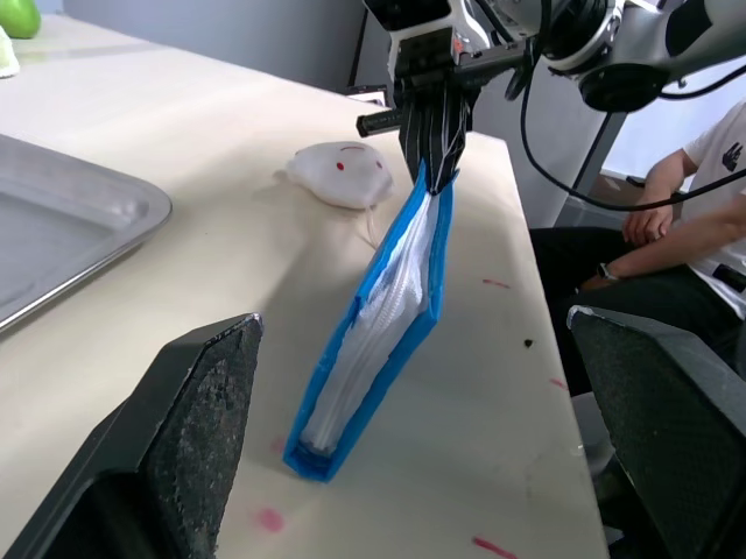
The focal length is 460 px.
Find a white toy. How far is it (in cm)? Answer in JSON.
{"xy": [340, 175], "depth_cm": 37.3}
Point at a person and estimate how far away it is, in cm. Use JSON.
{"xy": [688, 223], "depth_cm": 98.6}
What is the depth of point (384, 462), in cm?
18.2
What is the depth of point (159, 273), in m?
0.253
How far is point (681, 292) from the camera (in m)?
0.967
